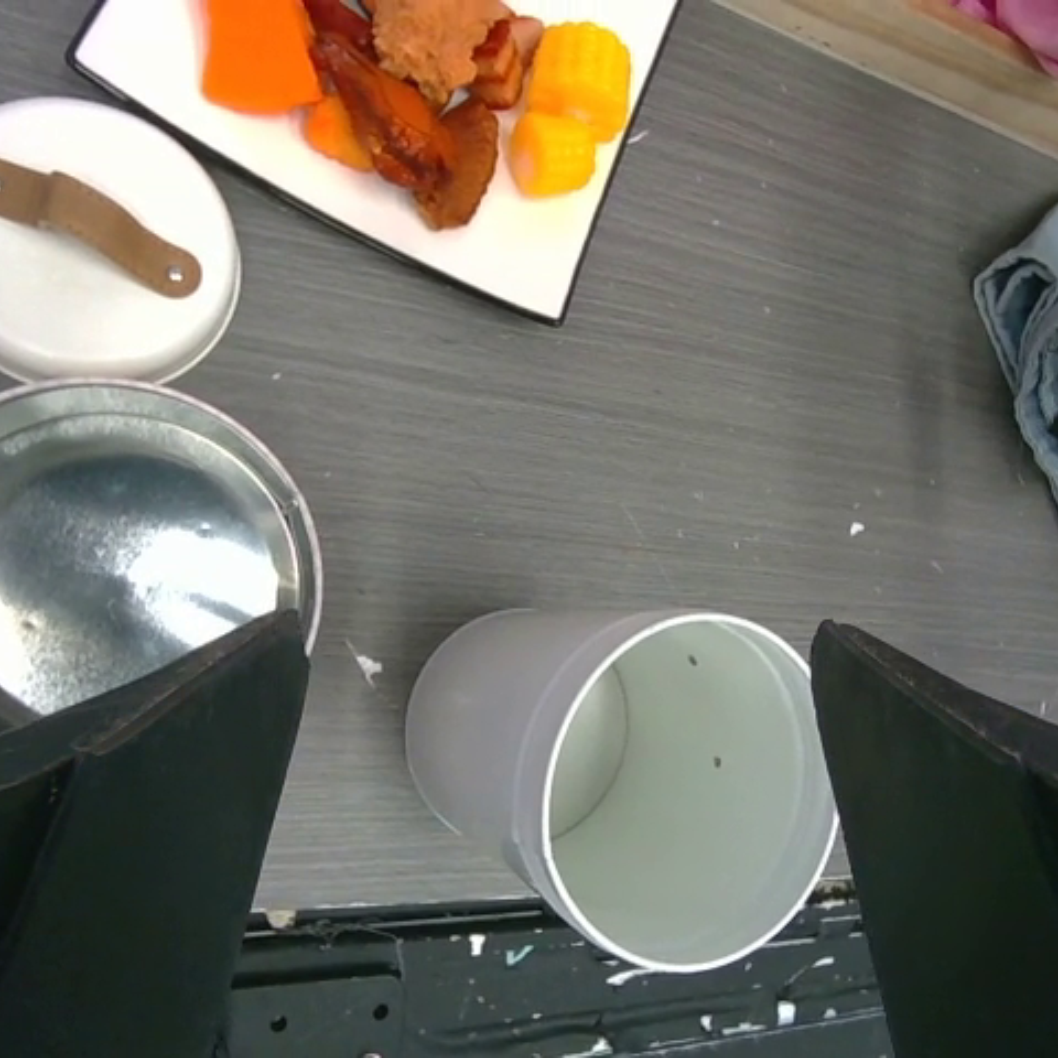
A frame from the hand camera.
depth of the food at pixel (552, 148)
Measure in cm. About 37.5 centimetres.
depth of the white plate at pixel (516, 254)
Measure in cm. About 38.8 centimetres.
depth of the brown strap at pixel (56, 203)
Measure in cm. About 28.9 centimetres.
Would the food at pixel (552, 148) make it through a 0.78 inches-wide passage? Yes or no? No
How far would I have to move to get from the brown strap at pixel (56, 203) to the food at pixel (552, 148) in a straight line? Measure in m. Estimated: 0.195 metres.
